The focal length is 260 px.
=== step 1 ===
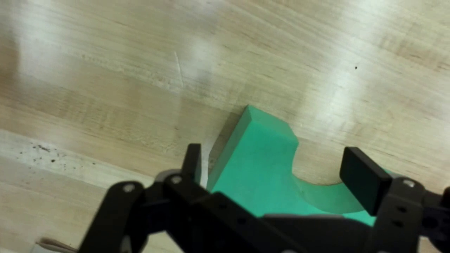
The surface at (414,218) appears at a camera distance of 9cm.
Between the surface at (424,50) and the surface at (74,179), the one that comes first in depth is the surface at (424,50).
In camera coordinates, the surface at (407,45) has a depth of 18cm.
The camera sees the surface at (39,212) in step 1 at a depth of 24cm.
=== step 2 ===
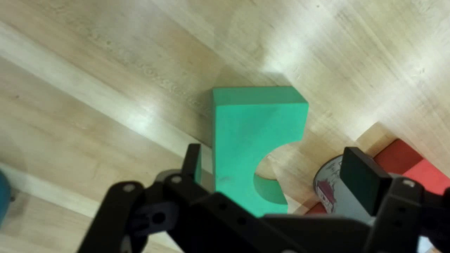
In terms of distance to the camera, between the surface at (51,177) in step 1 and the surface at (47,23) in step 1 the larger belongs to the surface at (51,177) in step 1.
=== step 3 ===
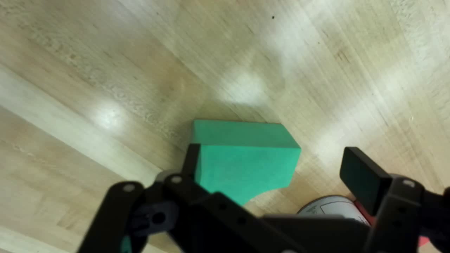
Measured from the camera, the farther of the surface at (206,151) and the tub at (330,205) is the tub at (330,205).
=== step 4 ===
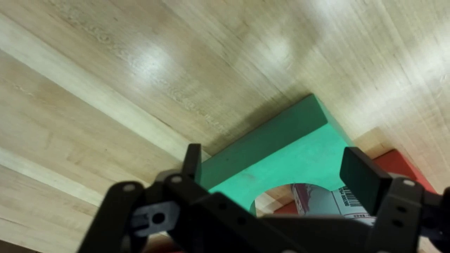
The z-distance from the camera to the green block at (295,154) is 19cm.
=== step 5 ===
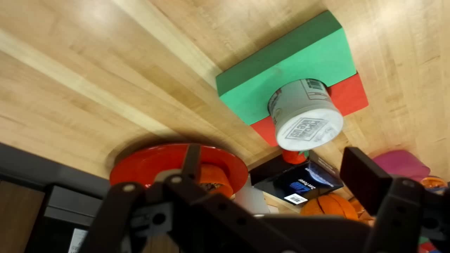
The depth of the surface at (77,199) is 258cm.
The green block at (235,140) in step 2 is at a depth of 21cm.
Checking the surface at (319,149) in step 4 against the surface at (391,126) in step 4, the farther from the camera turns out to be the surface at (391,126) in step 4.
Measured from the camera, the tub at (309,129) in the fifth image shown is 30cm away.
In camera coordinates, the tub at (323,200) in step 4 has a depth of 23cm.
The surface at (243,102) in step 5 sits 32cm from the camera.
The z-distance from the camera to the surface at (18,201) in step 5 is 230cm.
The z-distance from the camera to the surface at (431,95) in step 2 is 26cm.
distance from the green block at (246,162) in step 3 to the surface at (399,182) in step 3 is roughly 9cm
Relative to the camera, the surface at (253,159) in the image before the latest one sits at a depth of 20cm.
